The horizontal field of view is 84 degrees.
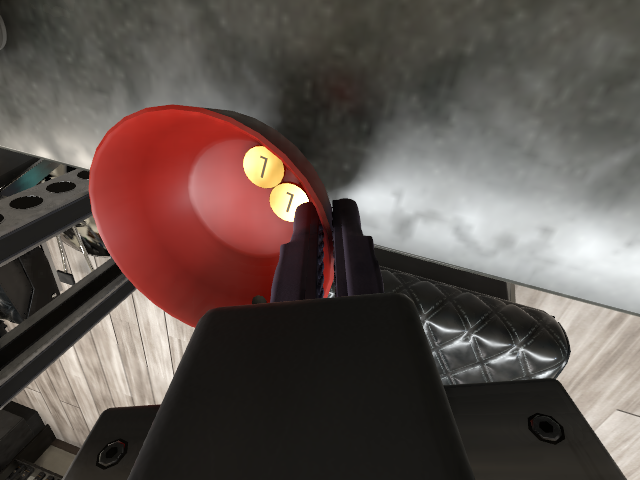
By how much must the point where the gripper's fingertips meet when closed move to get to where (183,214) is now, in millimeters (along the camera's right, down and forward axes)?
(-83, -4, 39)

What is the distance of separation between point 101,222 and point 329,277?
11.5 cm

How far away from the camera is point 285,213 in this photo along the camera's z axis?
194 millimetres

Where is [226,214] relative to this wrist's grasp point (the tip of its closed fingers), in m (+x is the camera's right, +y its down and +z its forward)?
(-0.058, -0.004, 0.040)

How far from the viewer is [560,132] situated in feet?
0.607

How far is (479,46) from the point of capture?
0.176 m

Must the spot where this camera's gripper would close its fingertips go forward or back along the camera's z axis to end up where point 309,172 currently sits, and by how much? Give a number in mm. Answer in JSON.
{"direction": "back", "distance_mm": 25}

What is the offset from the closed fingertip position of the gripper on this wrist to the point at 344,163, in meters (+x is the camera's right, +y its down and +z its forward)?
(0.012, -0.037, 0.057)

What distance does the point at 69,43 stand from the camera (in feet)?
0.772

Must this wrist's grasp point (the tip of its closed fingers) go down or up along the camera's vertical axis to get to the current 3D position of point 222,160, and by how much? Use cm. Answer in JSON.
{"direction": "up", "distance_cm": 3.2}

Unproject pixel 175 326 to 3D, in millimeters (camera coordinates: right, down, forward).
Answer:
(-754, 451, 1854)

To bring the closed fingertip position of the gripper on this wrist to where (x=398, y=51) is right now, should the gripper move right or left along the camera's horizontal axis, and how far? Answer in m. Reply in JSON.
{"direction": "right", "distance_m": 0.038}

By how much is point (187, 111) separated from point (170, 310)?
11.1 cm

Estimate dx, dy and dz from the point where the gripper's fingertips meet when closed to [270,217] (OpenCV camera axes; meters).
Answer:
(-0.032, -0.002, 0.033)

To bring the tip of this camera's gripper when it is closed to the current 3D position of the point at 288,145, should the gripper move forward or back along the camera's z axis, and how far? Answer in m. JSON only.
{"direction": "back", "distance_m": 0.023}

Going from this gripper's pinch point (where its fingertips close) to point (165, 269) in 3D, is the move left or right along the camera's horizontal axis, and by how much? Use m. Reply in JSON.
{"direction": "left", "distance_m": 0.091}

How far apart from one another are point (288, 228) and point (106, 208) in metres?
0.091

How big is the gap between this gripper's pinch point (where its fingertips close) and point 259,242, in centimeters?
6.1

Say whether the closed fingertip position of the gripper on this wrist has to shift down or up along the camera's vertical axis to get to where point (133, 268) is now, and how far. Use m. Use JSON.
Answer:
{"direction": "down", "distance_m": 0.026}

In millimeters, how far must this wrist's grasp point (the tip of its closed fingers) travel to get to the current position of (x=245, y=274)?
73
